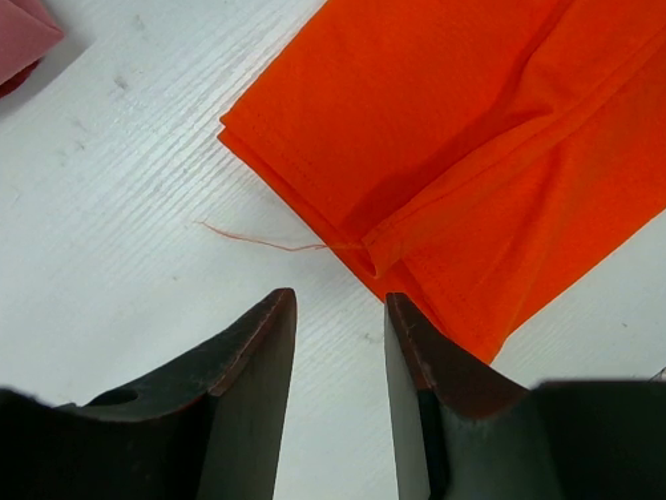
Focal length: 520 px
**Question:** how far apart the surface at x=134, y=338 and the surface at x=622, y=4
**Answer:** Roughly 30.4 cm

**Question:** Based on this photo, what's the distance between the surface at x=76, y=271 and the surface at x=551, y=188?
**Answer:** Roughly 25.1 cm

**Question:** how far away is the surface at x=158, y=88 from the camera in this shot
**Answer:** Roughly 25.9 cm

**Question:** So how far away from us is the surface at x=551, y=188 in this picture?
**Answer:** Roughly 26.2 cm

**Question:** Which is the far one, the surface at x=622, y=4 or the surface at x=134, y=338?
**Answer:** The surface at x=134, y=338

